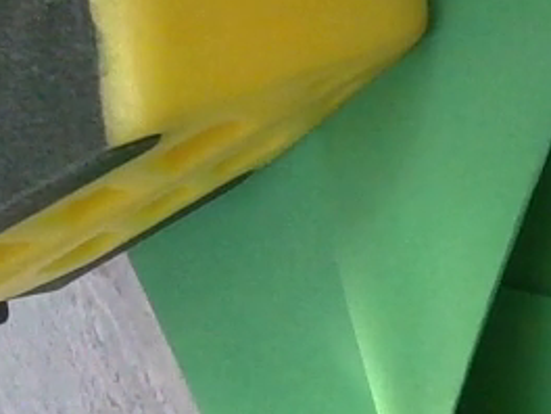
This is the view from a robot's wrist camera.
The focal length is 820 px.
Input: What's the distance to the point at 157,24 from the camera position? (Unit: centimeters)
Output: about 7.0 centimeters
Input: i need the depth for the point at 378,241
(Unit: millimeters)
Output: about 97 millimeters
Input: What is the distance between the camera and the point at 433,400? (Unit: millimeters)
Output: about 89 millimeters
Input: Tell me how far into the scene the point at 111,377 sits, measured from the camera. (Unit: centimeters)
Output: about 17.9 centimeters
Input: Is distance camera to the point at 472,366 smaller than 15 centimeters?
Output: yes
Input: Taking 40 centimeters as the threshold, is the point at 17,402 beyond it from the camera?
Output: no
